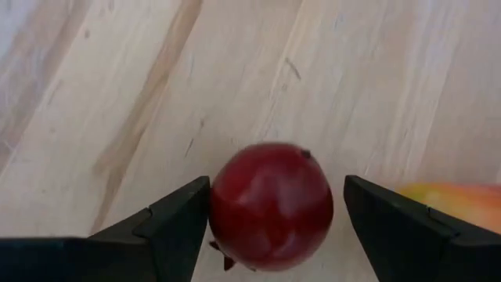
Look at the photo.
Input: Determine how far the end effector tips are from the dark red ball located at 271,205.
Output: roughly 1 inch
